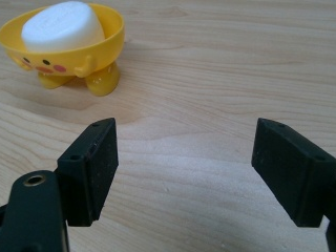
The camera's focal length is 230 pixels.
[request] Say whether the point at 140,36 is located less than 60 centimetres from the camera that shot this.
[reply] yep
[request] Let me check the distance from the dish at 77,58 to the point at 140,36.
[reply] 114 millimetres
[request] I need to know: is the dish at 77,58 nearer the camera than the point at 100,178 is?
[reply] nope
